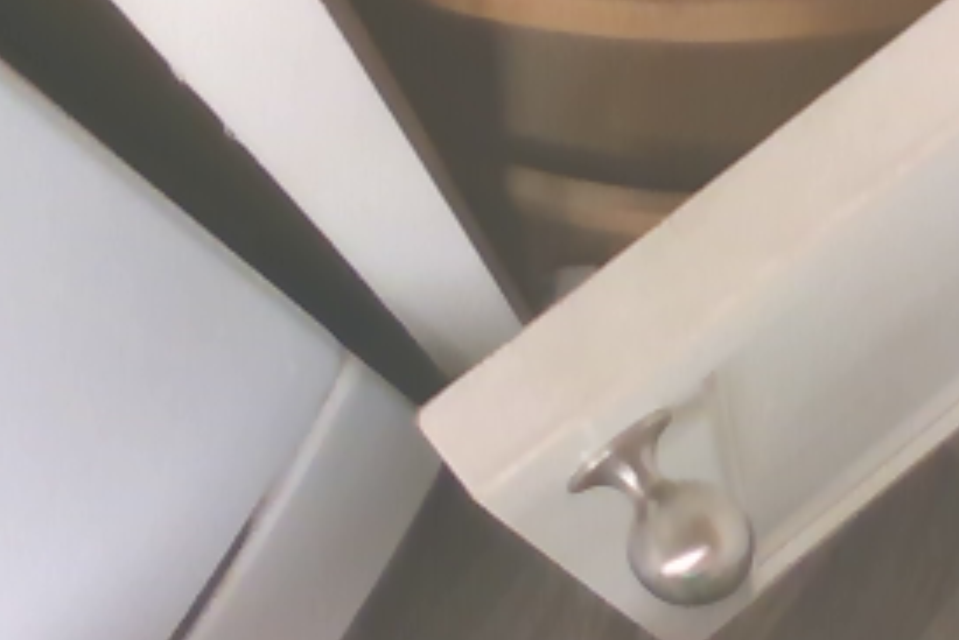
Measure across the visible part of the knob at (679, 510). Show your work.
Actual size ≈ 2.1 cm
Opposite edges: (628, 549), (712, 486)
Size in the image = √((712 − 628)² + (549 − 486)²) = 105 px
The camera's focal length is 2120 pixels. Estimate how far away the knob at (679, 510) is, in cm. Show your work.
Distance from the camera = focal length × actual size / size in the image = 2120 × 2.1 / 105 = 42.4 cm
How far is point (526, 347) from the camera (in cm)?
37.1
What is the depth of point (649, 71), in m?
1.035
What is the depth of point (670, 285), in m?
0.369
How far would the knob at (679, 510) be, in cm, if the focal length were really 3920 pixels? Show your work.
Distance from the camera = focal length × actual size / size in the image = 3920 × 2.1 / 105 = 78.4 cm
